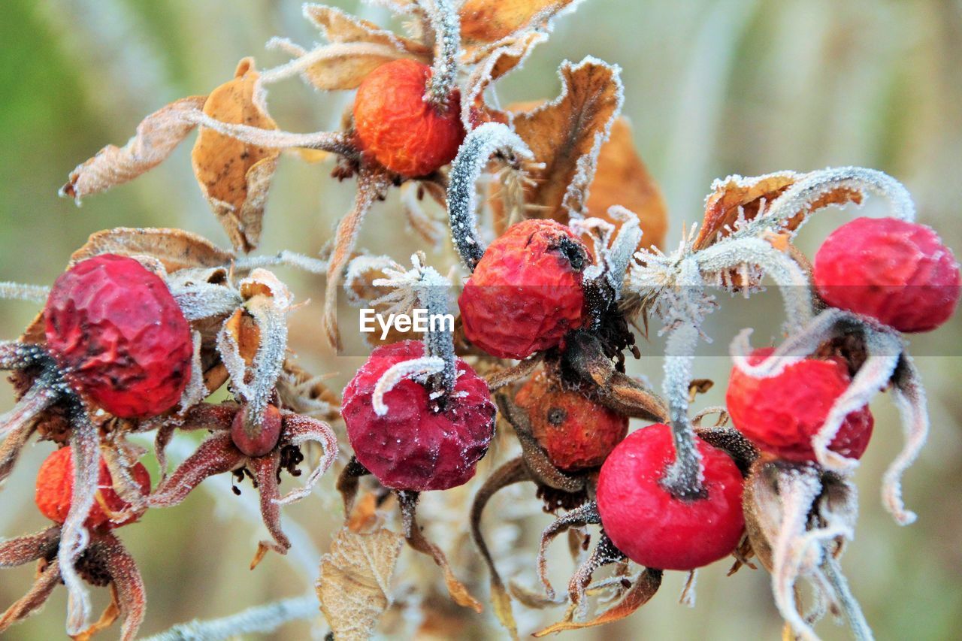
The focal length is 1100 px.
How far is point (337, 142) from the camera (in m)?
0.13
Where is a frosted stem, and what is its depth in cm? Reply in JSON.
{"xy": [470, 176], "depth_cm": 12.0}
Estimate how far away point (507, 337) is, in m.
0.12
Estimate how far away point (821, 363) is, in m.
0.11
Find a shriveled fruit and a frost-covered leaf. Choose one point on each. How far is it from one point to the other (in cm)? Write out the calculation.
Shriveled fruit: pixel (119, 337), depth ≈ 11.2 cm
Frost-covered leaf: pixel (237, 158), depth ≈ 13.8 cm
Offset across the image ≈ 2.3 cm
Depth offset = 13.8 − 11.2 = 2.6 cm
Straight-line distance = √(offset across the image² + depth offset²) = √(2.3² + 2.6²) = 3.5 cm
